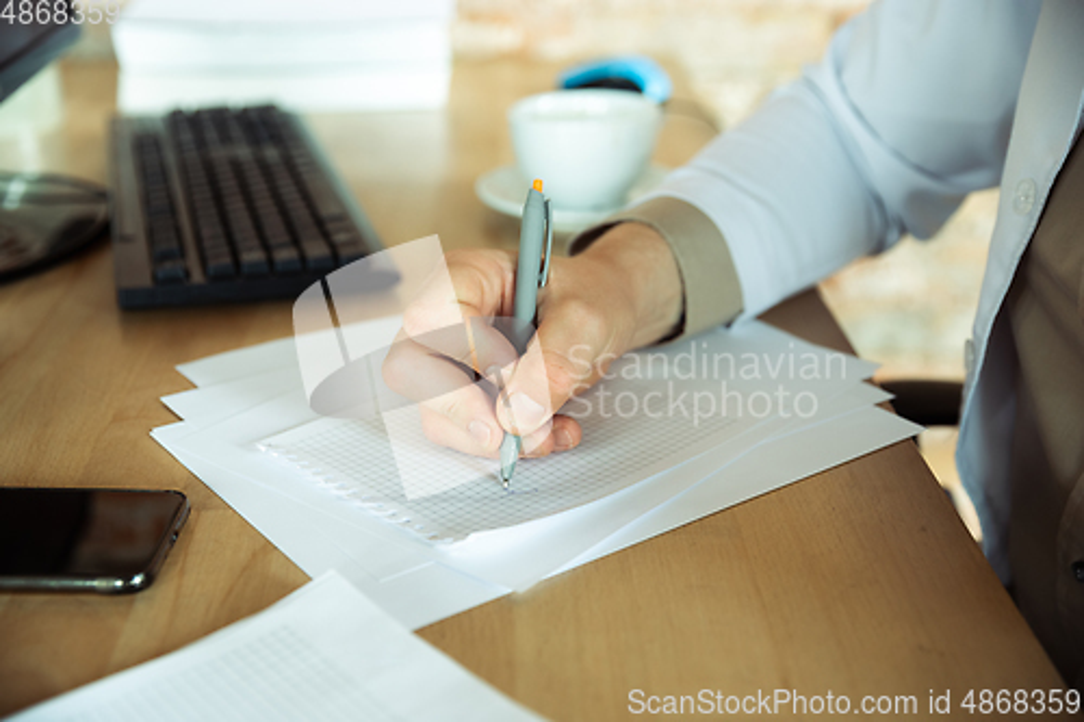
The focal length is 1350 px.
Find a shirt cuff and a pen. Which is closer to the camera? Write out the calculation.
Shirt cuff: pixel (688, 254), depth ≈ 74.9 cm
Pen: pixel (527, 298), depth ≈ 63.0 cm
Comparison: 63.0 < 74.9
Answer: pen
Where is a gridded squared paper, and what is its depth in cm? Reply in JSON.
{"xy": [605, 454], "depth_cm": 63.4}
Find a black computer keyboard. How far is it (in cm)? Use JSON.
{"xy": [228, 209], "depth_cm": 83.2}
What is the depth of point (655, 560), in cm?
56.8
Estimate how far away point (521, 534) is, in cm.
58.0
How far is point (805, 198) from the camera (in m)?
0.81
